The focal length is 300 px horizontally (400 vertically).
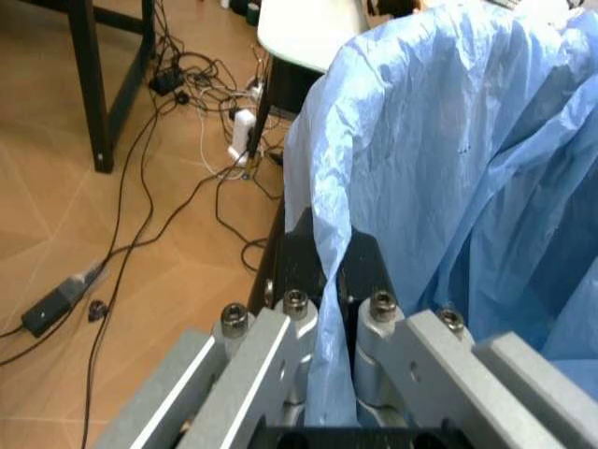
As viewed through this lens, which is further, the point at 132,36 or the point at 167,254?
the point at 132,36

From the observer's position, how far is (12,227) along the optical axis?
0.912m

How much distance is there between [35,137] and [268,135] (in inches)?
36.90

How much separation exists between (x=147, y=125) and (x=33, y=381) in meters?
0.845

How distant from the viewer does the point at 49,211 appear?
0.973m

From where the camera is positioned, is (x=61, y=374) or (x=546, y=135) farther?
(x=61, y=374)

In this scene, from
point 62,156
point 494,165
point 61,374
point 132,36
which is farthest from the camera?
point 132,36

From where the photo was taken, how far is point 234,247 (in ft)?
3.623

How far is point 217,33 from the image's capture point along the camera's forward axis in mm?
1958

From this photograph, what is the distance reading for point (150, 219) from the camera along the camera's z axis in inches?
41.99

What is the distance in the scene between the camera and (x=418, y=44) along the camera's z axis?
0.414ft

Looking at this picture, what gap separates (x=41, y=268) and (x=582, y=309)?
45.42 inches

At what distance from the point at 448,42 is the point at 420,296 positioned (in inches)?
5.01

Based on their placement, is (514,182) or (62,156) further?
(62,156)

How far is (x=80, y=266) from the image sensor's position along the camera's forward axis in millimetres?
908

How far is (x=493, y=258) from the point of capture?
193mm

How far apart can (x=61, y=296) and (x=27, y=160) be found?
19.44 inches

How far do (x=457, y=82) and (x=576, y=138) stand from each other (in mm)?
73

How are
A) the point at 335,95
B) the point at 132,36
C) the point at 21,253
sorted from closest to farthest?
the point at 335,95
the point at 21,253
the point at 132,36

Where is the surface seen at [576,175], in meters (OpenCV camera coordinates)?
(0.147, -0.020, 0.159)

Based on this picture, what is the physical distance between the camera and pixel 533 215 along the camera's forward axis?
0.175m

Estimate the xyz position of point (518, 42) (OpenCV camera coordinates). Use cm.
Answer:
(10.2, -6.4, 14.0)

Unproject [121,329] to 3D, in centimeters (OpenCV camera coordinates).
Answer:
(-50.2, 21.8, 84.5)
